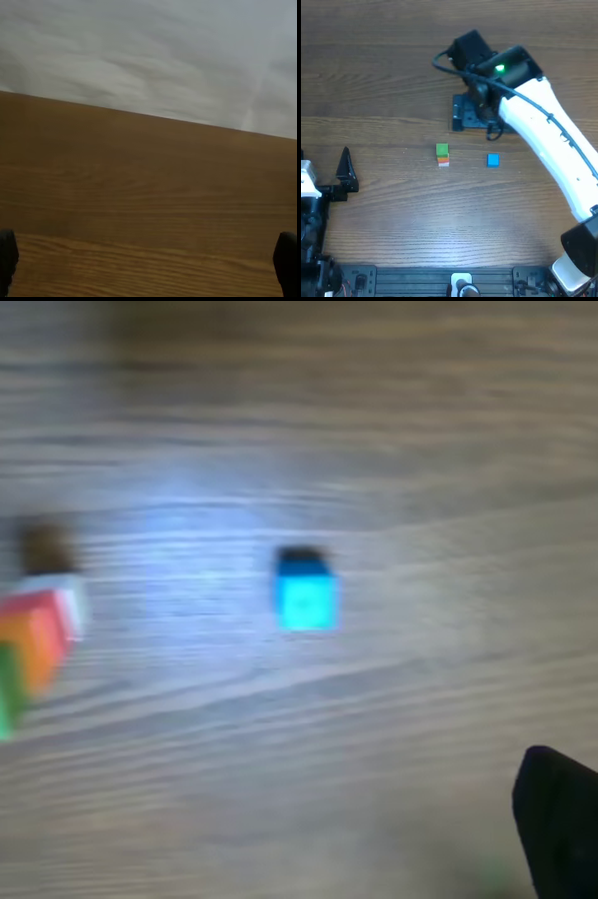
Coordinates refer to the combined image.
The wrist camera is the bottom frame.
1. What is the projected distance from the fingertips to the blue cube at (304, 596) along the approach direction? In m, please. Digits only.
0.149
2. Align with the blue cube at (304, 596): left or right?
right
